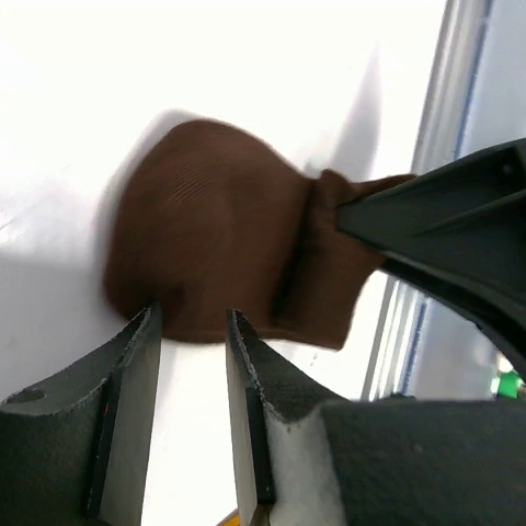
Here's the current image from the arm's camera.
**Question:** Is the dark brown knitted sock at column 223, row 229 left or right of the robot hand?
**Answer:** Right

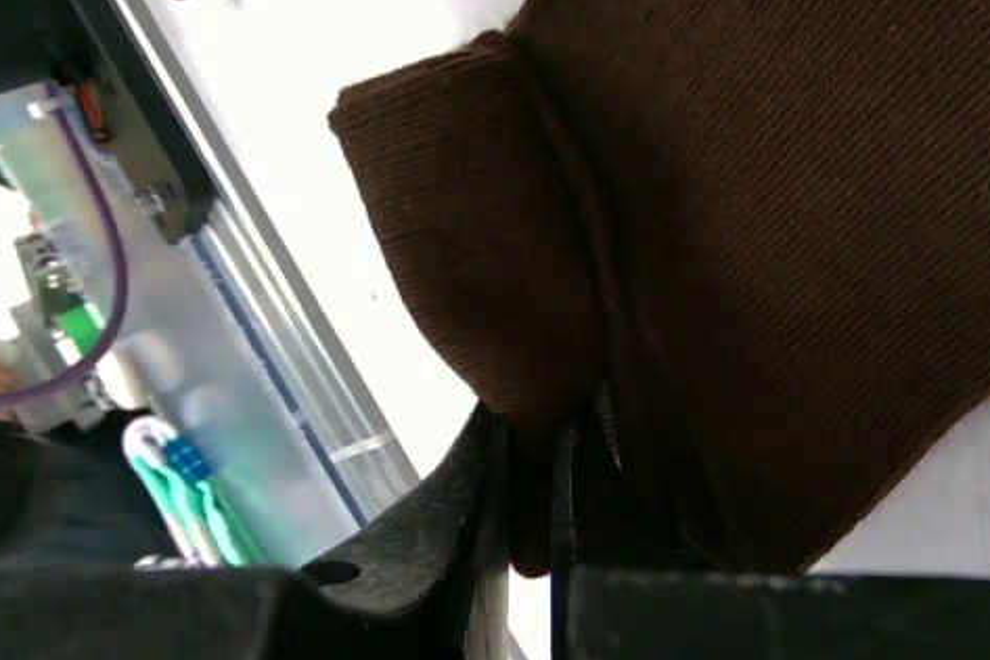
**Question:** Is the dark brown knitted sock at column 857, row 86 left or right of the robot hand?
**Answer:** Right

